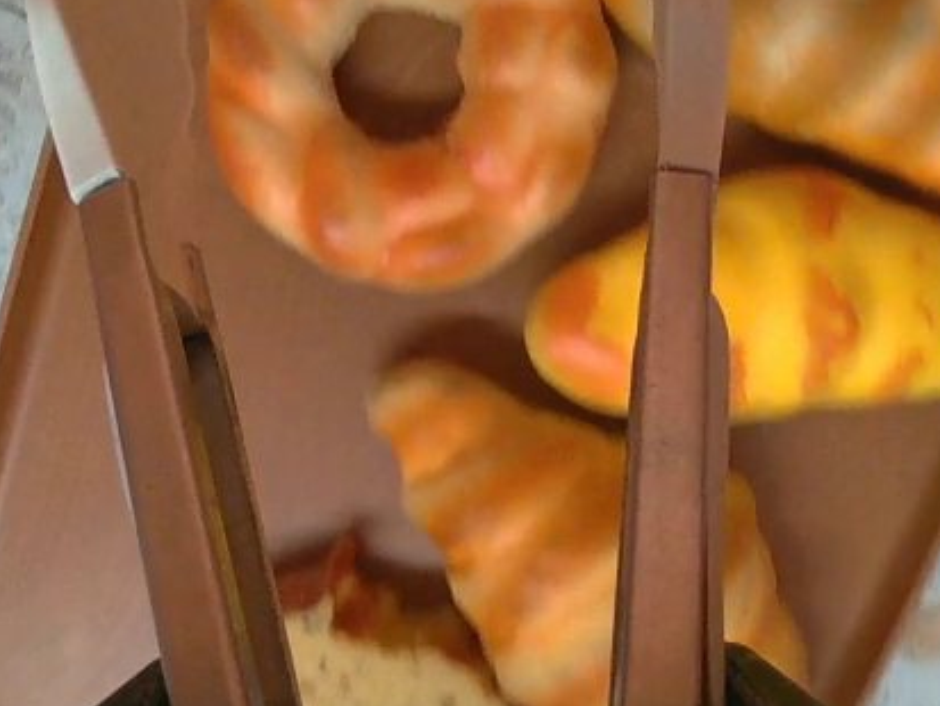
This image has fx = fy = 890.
Operator: In image coordinates where y increases downward, which object has the smaller y value: the round bun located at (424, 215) or the twisted croissant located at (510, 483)?
Robot: the round bun
Operator: If the robot was trying to centre the brown board located at (35, 631), did its aim overshoot to the right?
Robot: yes
